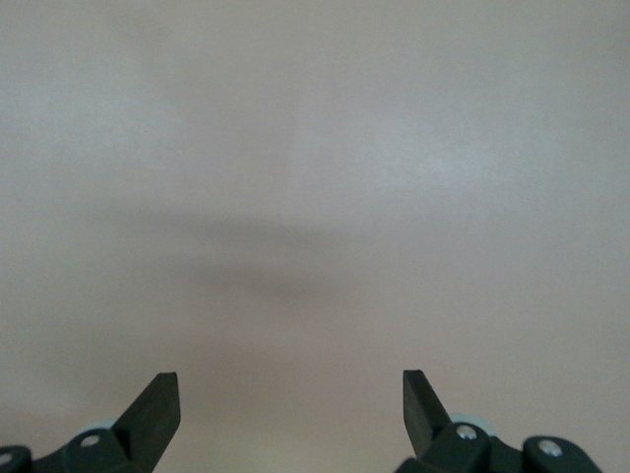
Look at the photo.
How far is the surface at [161, 53] away from the surface at [477, 114], in centimetres? Format: JSON
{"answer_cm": 49.5}
the surface at [358, 111] further than 100 centimeters from cam
Format: JSON
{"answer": false}
How far away from the viewer does the surface at [129, 30] sit, in centimetres? Format: JSON
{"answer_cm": 59.6}
Check whether the distance from the camera to the surface at [77, 342] is below 33 centimeters. Format: JSON
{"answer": false}
What's the length of the vector from the surface at [129, 30] to the surface at [77, 342], in centimetres? Format: JSON
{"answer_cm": 54.0}
How far off is the surface at [477, 114] from whoever took this picture, in centimetres? Format: JSON
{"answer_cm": 55.7}
